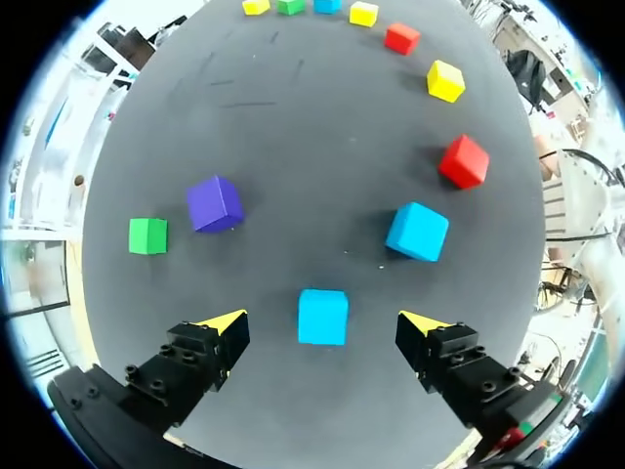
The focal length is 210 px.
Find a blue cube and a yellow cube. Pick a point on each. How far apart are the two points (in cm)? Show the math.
Blue cube: at (322, 308), depth ≈ 11.8 cm
Yellow cube: at (445, 82), depth ≈ 12.4 cm
Difference in the image plane ≈ 22.2 cm
Depth difference = 12.4 - 11.8 = 0.6 cm
Straight-line distance = sqrt(difference in the image plane^2 + depth difference^2) = sqrt(22.2^2 + 0.6^2) = 22.2 cm
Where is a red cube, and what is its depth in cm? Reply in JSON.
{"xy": [463, 165], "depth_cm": 11.9}
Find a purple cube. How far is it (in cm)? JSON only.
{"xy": [216, 210], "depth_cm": 12.2}
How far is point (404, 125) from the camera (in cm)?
15.0
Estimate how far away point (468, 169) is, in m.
0.12
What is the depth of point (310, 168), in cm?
15.1
